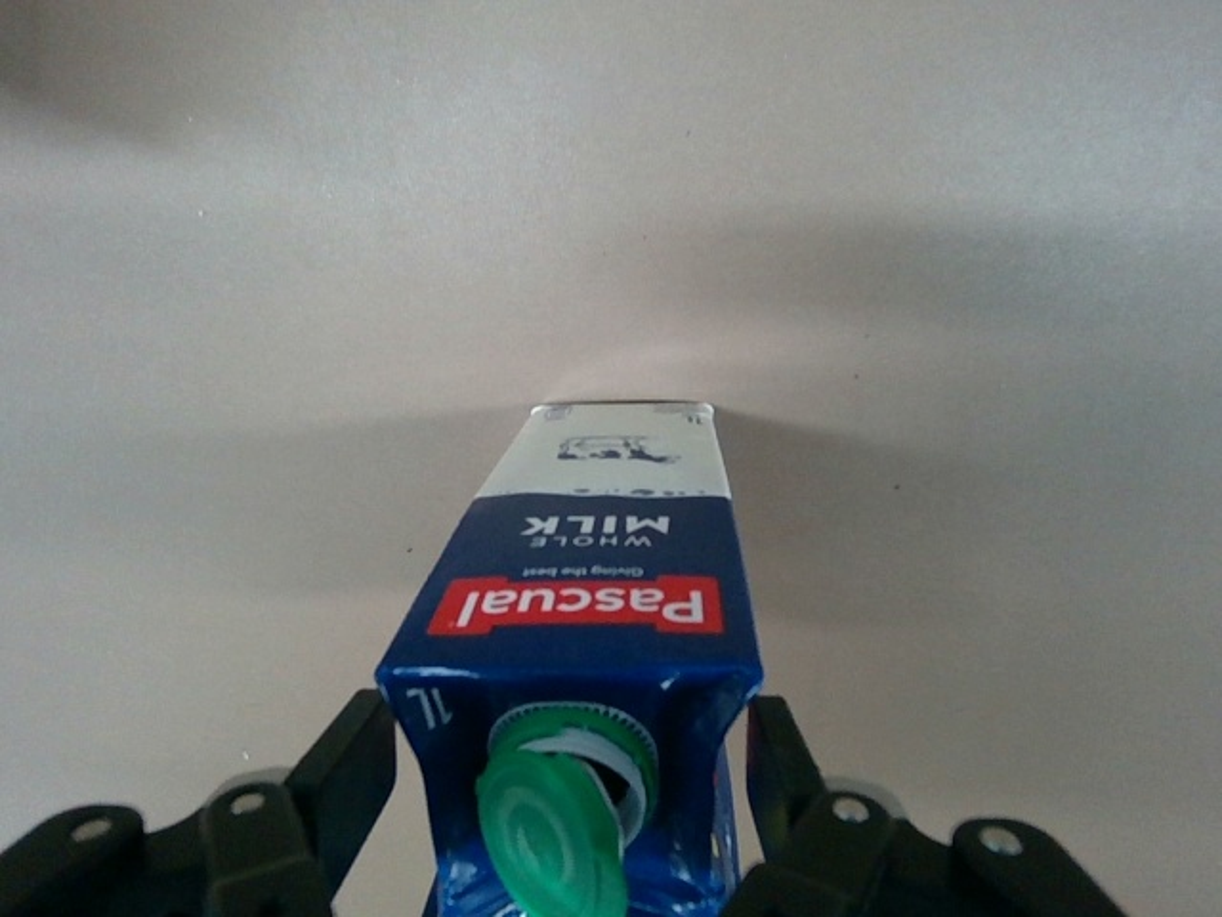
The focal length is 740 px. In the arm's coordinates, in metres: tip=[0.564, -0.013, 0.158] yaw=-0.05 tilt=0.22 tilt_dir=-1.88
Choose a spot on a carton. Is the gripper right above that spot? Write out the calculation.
Carton: pixel (602, 554)
Where the gripper would land: (613, 498)
Error right in the picture ~ 0.007 m
Error up in the picture ~ 0.038 m (measured in the arm's xy plane; from this camera angle, the point appears below the landing spot)
Picture right, in the arm's axes = (cos(yaw), sin(yaw)) = (cos(-0.05), sin(-0.05)) = (0.999, -0.050)
Picture up, in the arm's axes = (-sin(yaw), cos(yaw)) = (0.050, 0.999)
Move = error right * picture right + error up * picture up = 0.007 * (0.999, -0.050) + 0.038 * (0.050, 0.999) = (0.009, 0.038) m
Goal = tip + move = (0.564, -0.013) + (0.009, 0.038) = (0.573, 0.025) m
Length of the move = sqrt(0.009**2 + 0.038**2) = 0.039 m
Lined up (within 0.02 m)? 0.039 >= 0.02, so no
